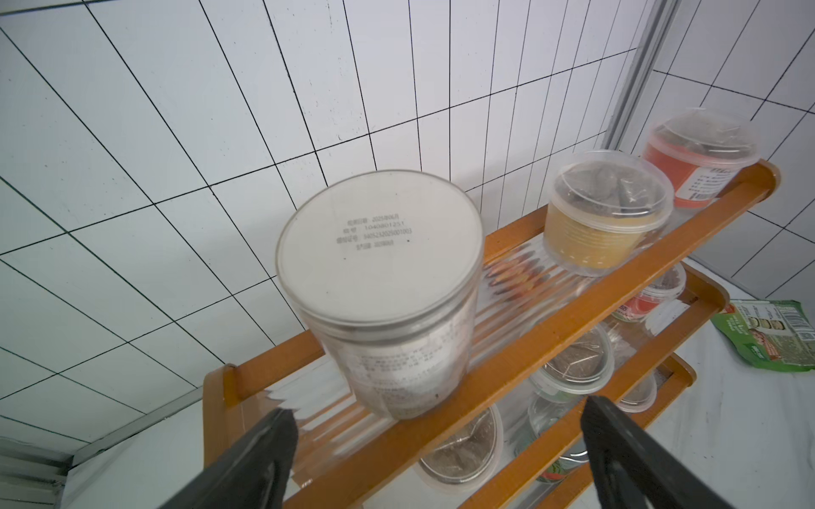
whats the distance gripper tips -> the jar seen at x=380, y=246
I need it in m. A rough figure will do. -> 0.06
